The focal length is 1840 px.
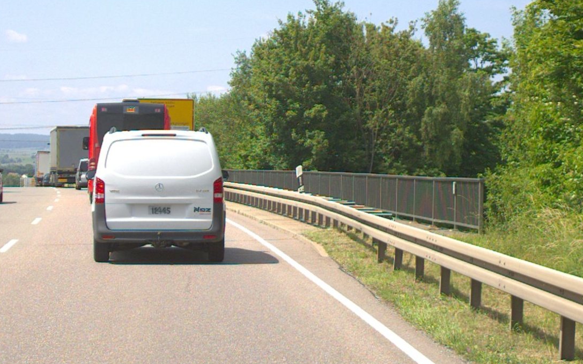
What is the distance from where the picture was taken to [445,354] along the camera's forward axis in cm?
1426

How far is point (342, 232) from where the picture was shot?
3170 cm

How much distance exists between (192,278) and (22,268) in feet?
9.73

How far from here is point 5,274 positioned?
23.2m

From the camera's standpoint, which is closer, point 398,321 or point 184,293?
point 398,321

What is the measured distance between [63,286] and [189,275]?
248 centimetres

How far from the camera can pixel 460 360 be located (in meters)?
13.8

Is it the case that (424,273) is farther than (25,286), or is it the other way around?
(424,273)

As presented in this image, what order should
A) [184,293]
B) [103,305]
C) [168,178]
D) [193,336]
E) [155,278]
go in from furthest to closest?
[168,178]
[155,278]
[184,293]
[103,305]
[193,336]

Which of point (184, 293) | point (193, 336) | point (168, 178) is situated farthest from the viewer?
point (168, 178)

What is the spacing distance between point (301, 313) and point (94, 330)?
2632 mm

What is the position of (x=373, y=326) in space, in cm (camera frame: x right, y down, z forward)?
(73, 129, 1647)

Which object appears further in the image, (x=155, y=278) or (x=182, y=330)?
(x=155, y=278)

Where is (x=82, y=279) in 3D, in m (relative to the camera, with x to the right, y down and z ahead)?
(-2.54, 1.18, 22.26)

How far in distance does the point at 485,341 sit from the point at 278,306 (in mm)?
4362

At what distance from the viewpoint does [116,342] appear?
14.8m

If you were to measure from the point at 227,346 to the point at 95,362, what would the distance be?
4.84 ft

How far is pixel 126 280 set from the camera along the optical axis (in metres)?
22.1

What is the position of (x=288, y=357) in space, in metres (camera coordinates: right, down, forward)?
(-0.02, 1.32, 13.89)

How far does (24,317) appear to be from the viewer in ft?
55.7

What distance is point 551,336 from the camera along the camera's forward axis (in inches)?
607

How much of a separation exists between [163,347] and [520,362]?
3.00 metres

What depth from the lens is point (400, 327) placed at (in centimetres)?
1628
